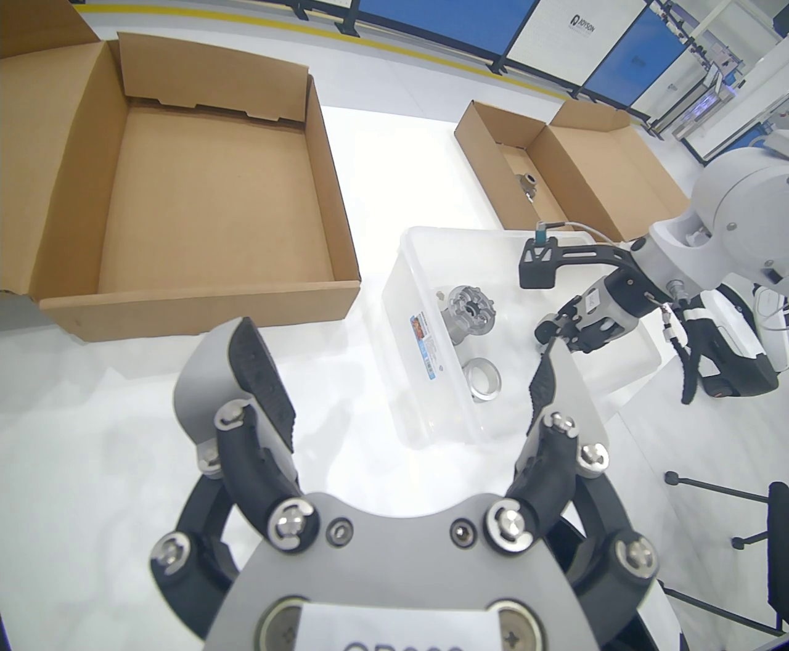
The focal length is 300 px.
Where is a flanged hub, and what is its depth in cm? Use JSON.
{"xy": [471, 307], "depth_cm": 30.9}
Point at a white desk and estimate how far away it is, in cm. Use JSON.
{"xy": [92, 431], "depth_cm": 20.8}
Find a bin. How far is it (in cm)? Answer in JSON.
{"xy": [405, 402], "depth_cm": 30.1}
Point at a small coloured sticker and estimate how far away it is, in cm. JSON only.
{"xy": [425, 336], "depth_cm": 26.4}
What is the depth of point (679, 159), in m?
2.794
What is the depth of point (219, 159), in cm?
33.3
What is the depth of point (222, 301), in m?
0.219
